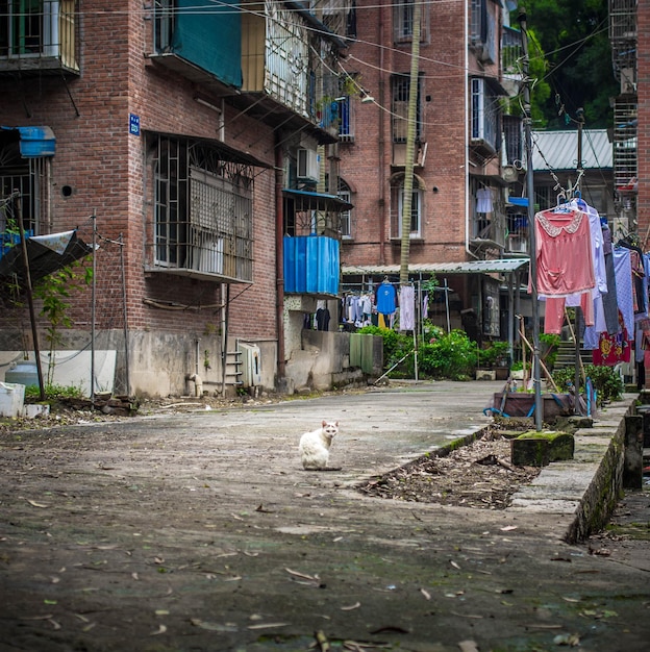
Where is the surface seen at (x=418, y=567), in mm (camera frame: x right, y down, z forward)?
(436, 1129, 4855)

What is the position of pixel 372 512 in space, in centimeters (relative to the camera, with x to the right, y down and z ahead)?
(29, 116, 643)

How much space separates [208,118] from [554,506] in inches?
597

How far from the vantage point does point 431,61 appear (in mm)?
36875

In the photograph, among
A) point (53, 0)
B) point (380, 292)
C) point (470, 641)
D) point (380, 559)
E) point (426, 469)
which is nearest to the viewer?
point (470, 641)

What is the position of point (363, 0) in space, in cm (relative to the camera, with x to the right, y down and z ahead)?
(135, -1158, 3691)

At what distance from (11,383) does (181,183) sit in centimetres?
552

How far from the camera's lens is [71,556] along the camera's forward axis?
4.77 meters

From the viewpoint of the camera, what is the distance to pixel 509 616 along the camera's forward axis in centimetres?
408

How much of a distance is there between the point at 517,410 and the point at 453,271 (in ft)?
63.6

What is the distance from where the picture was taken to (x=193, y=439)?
11.2 m

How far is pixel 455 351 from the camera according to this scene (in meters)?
32.8

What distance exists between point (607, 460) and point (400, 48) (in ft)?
93.9

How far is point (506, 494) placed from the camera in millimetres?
8422

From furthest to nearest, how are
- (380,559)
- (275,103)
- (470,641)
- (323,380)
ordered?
(323,380) → (275,103) → (380,559) → (470,641)

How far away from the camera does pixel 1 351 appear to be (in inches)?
684

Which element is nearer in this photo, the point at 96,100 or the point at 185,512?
the point at 185,512

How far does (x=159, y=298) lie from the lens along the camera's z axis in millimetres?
18500

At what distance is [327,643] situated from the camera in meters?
3.58

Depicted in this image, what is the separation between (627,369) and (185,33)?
15.6m

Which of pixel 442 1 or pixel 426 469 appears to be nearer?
pixel 426 469

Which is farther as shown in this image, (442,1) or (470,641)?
(442,1)

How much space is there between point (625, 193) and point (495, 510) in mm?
22273
